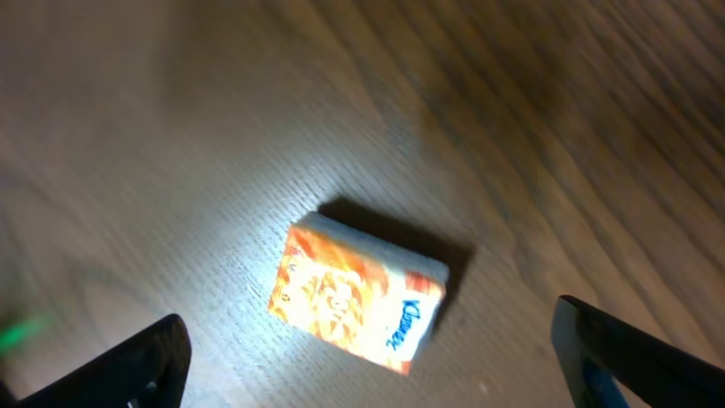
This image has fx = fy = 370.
1. How deep is the orange-red packet relative to the fingertips, in the gripper's pointing direction?
0.06 meters
